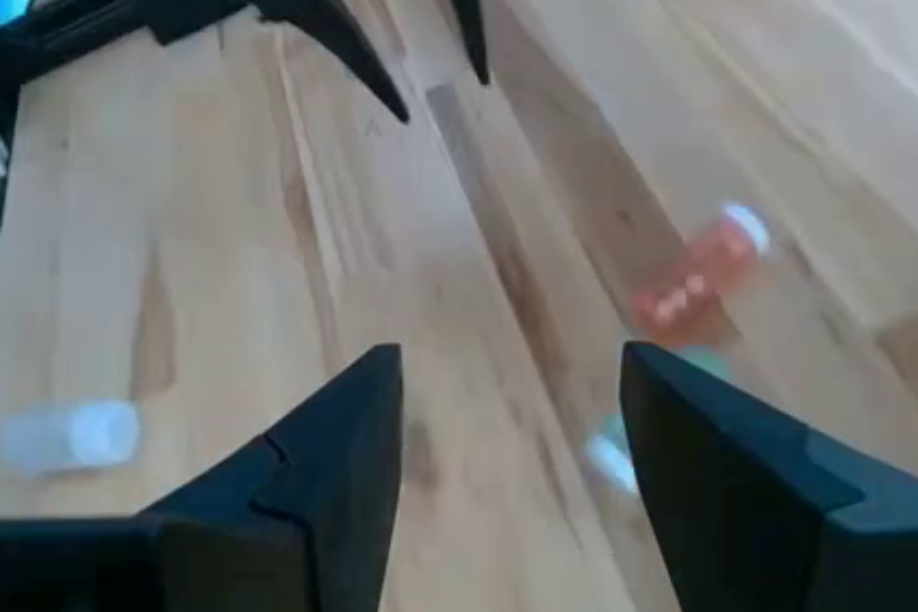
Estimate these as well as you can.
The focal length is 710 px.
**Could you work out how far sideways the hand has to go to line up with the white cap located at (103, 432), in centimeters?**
left 18.6cm

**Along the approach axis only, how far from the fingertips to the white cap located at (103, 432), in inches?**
7.7in

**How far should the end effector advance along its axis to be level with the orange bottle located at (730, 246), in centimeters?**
20.8cm

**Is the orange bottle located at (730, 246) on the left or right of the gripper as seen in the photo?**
right

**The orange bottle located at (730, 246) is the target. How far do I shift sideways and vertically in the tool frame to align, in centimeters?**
right 11.5cm / down 5.5cm

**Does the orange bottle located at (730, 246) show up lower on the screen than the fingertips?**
no

